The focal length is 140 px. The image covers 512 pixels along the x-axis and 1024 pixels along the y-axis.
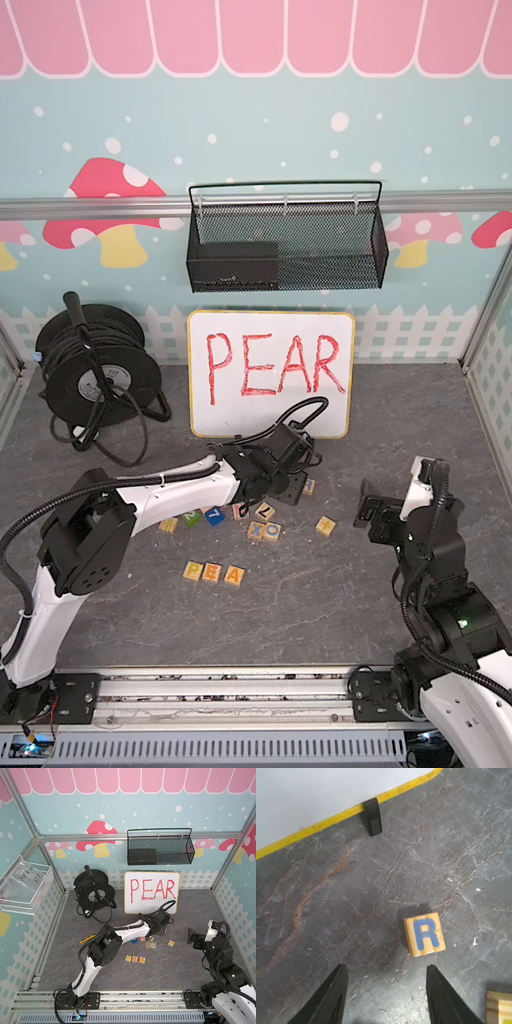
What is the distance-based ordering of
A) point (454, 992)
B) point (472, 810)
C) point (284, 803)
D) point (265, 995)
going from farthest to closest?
point (472, 810) → point (265, 995) → point (284, 803) → point (454, 992)

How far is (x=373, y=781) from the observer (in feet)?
0.368

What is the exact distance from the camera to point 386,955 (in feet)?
0.435

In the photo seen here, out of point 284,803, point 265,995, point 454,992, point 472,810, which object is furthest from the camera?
point 472,810

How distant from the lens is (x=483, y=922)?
0.456 ft

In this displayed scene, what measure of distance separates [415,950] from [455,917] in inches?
2.06

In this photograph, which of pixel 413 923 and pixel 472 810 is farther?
pixel 472 810

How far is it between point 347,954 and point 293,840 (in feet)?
0.338

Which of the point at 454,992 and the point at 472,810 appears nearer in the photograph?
the point at 454,992

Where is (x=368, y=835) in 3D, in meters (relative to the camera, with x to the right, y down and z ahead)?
(-0.016, -0.059, 0.145)

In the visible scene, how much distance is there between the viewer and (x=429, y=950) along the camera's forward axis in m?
0.120

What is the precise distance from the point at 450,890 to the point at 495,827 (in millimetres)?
85

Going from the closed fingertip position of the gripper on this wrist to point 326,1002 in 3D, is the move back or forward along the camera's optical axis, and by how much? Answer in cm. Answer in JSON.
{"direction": "back", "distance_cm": 3.0}

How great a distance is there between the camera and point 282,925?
13.3 centimetres

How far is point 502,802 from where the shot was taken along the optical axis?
0.155 m

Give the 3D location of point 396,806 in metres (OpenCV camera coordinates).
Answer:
(0.013, -0.089, 0.150)

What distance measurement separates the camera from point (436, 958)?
13.4 cm

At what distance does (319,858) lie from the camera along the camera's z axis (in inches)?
5.55

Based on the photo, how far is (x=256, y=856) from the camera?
4.51 inches

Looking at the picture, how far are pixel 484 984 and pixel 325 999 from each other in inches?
5.53

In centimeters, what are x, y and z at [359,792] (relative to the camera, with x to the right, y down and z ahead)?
(-1.9, -7.8, 11.3)

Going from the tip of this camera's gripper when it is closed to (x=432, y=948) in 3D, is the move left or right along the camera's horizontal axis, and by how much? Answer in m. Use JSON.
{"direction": "right", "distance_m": 0.040}

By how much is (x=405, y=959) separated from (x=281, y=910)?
12.2 cm

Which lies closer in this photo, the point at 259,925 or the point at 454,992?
the point at 454,992

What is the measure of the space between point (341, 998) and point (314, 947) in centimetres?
5.9

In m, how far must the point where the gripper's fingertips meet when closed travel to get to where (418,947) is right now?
0.038

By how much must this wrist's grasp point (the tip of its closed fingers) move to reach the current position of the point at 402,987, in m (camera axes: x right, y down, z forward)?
(0.016, 0.028, 0.033)
